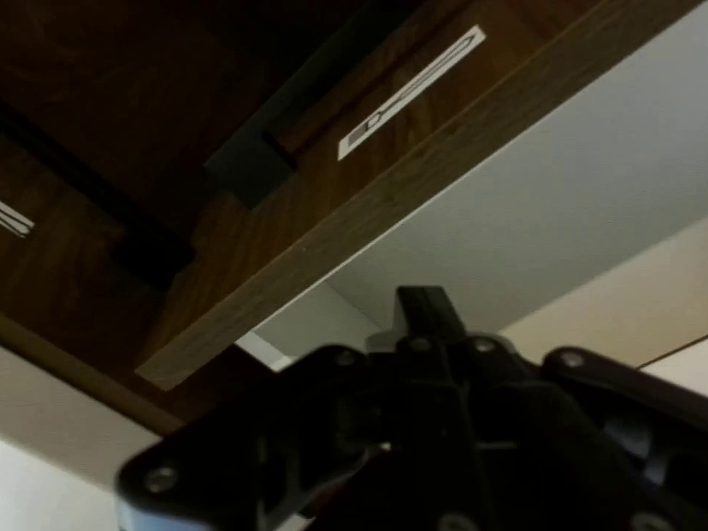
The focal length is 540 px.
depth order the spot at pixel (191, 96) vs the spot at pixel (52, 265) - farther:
The spot at pixel (191, 96).
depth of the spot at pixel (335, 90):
29.4 centimetres.
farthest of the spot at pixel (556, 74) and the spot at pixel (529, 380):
The spot at pixel (556, 74).
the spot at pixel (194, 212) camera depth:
40.9 centimetres.
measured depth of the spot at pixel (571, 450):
8.8 centimetres.
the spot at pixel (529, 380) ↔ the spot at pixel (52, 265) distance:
26.6 centimetres.
